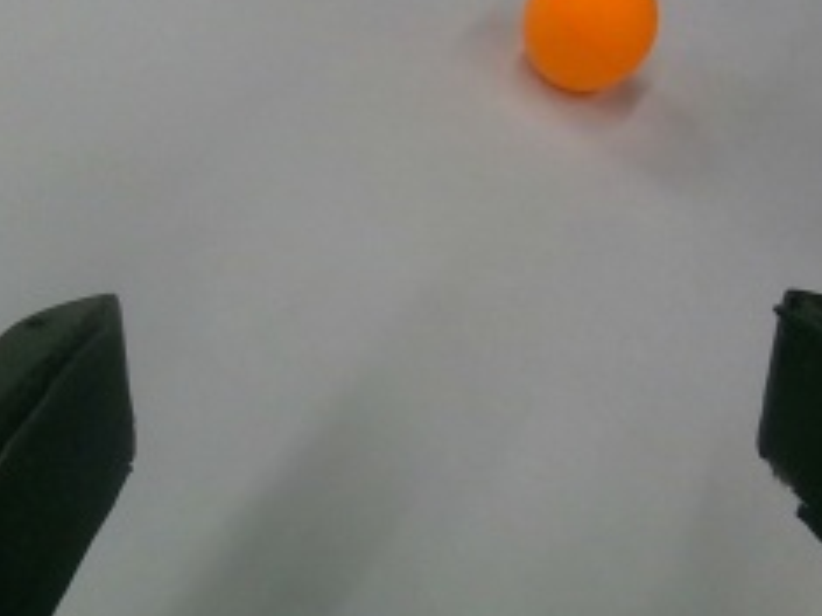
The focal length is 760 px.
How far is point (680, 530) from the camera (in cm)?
16.1
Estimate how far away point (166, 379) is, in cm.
16.6
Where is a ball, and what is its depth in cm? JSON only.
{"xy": [589, 22], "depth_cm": 21.7}
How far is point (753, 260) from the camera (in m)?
0.208
